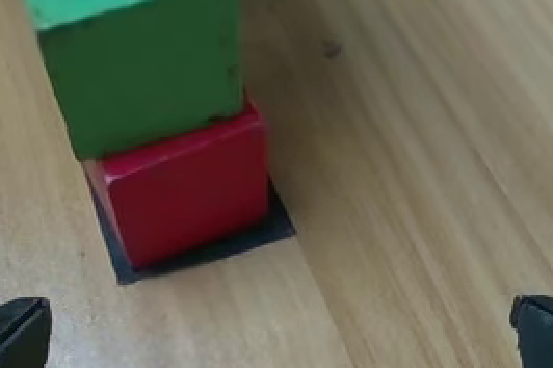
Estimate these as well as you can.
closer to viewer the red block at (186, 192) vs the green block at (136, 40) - The green block
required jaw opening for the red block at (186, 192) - 4.0 cm
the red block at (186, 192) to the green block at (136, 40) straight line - 4.4 cm
